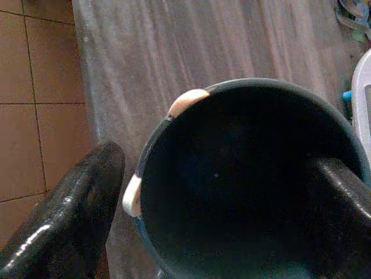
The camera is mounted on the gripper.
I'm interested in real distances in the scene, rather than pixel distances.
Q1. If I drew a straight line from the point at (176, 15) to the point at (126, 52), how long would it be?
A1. About 0.056m.

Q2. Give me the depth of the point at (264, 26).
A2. Roughly 0.242m from the viewpoint.

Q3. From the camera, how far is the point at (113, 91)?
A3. Roughly 0.145m.

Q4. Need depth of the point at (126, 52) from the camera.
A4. I'd estimate 0.150m.

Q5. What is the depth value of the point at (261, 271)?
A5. 0.088m or so.

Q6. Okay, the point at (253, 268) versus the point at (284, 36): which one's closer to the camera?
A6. The point at (253, 268), it seems.

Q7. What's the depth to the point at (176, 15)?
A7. Looks like 0.175m.

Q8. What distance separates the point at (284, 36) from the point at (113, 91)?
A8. roughly 0.218m

